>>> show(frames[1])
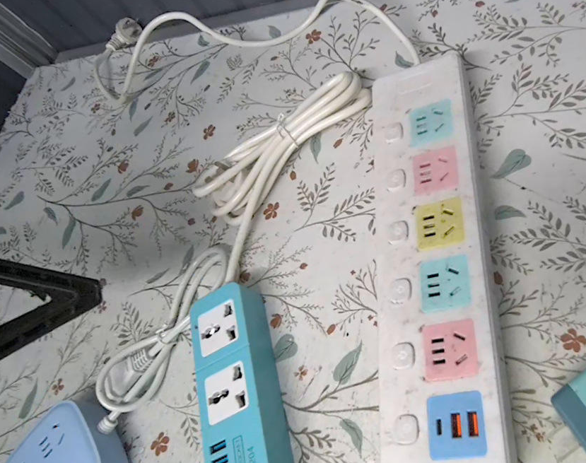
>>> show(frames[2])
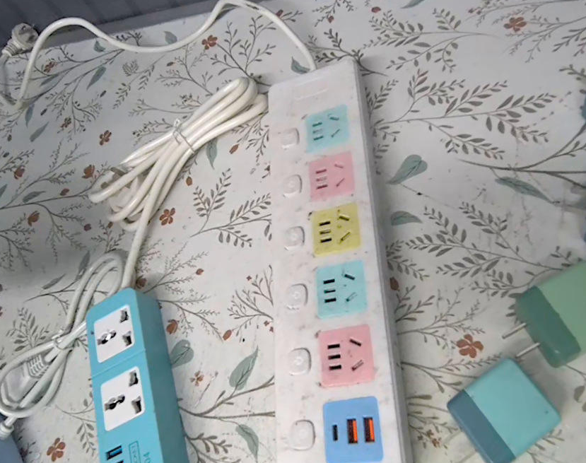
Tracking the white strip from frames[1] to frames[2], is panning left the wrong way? no
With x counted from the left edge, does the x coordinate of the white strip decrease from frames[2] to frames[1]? no
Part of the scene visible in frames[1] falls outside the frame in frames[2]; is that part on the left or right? left
